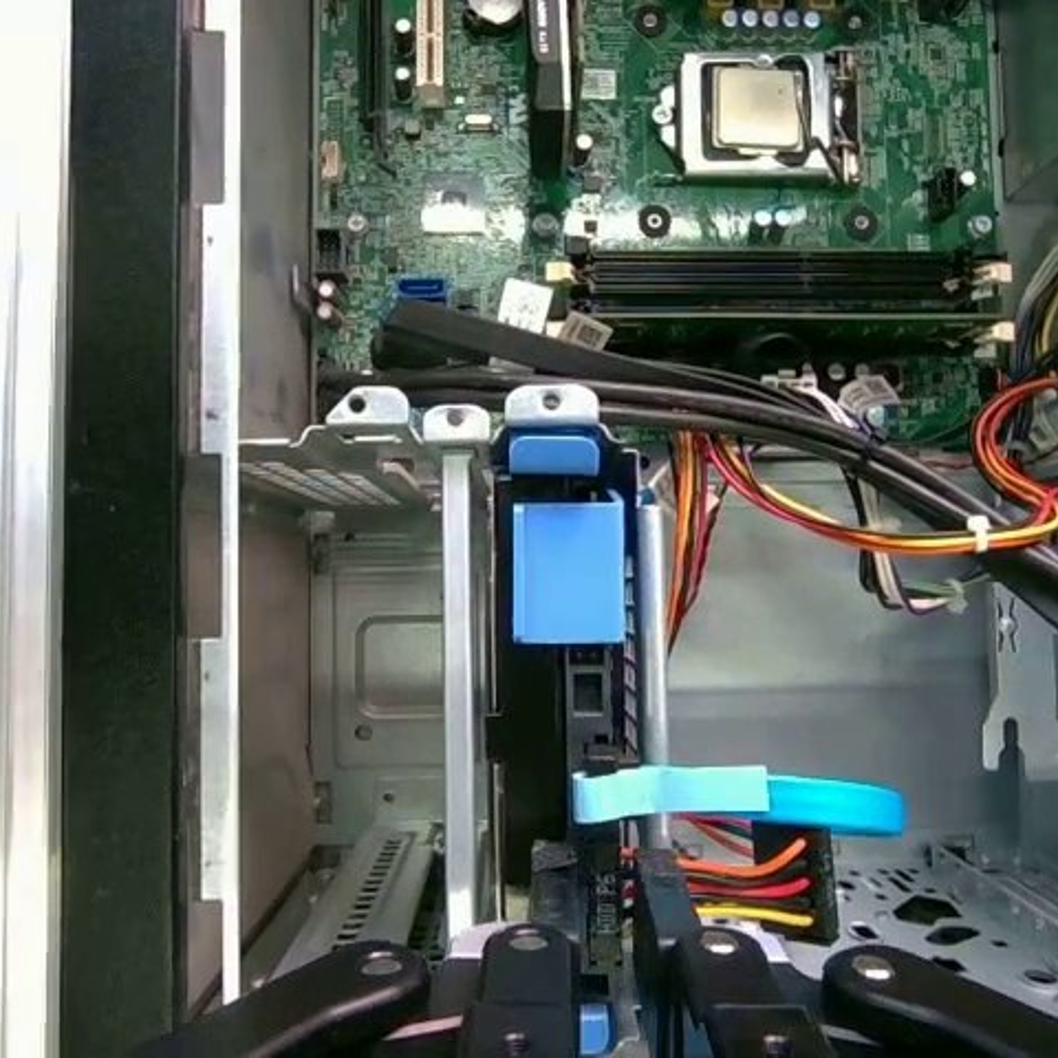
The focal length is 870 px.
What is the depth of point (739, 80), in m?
0.307
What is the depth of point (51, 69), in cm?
32.3
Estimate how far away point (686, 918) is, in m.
0.120
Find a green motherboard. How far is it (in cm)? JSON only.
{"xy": [428, 192], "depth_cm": 30.7}
